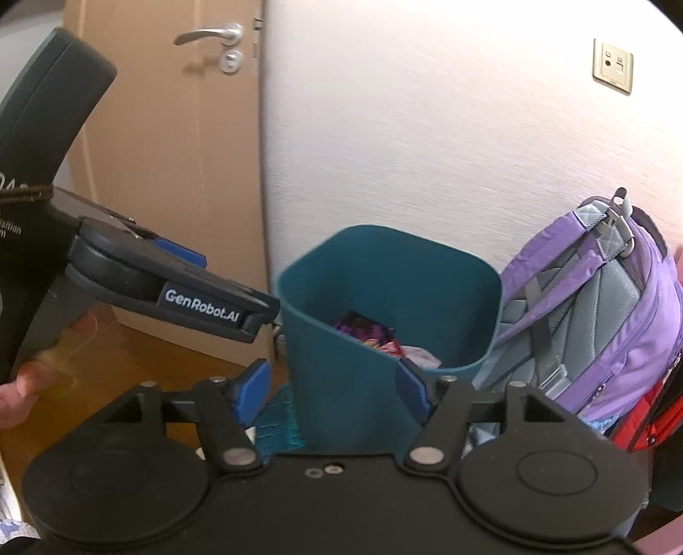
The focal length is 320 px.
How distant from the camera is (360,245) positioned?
1.440 feet

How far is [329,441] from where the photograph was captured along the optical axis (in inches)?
15.27

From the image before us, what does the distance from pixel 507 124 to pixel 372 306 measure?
40.7cm

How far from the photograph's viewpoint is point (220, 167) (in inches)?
25.92

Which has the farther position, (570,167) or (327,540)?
(570,167)

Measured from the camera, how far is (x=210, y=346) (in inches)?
41.00

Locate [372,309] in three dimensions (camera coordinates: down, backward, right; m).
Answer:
(0.031, -0.494, 0.051)

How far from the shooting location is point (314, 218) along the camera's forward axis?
0.758m

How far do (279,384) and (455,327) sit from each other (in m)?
0.741

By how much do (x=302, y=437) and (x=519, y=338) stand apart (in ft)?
1.216

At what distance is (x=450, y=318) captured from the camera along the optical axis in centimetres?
43.2

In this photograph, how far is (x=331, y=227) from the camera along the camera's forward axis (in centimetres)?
74.9

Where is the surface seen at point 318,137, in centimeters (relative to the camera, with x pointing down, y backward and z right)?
(-33.4, -63.7, -4.7)

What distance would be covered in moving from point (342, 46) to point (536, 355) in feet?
2.135

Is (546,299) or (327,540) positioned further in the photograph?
(546,299)

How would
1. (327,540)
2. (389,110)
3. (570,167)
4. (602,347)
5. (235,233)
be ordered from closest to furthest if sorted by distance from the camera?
(327,540)
(602,347)
(570,167)
(389,110)
(235,233)

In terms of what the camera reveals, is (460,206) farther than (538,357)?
Yes

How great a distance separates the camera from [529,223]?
1.702ft

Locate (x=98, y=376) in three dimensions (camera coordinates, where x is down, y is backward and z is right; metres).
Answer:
(0.334, -0.915, -0.927)

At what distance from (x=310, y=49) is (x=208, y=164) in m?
0.350

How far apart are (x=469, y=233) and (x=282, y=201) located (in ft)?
1.506

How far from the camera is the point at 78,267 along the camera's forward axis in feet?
0.244

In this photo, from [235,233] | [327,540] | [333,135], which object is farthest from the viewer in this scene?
[235,233]
